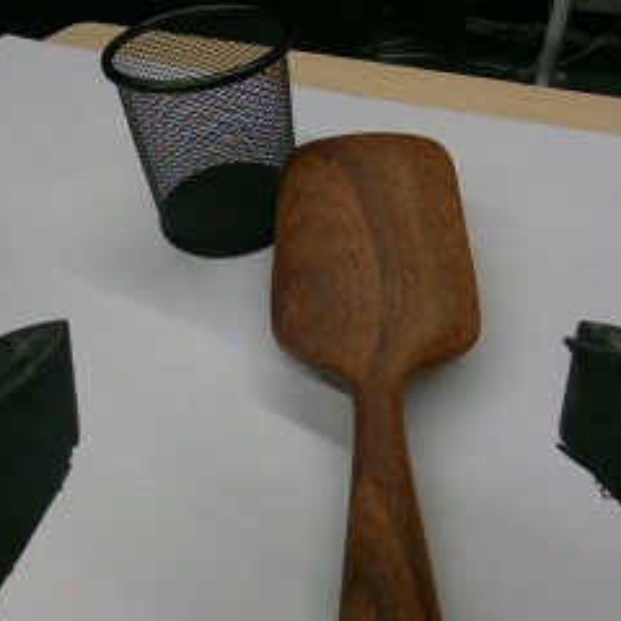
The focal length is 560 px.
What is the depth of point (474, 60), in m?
1.714
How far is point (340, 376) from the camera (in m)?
0.205
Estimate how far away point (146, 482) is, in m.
0.216
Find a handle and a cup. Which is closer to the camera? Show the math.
Handle: at (389, 588), depth ~ 15.8 cm
Cup: at (210, 84), depth ~ 23.1 cm
Comparison: 15.8 < 23.1
Closer to the camera: handle
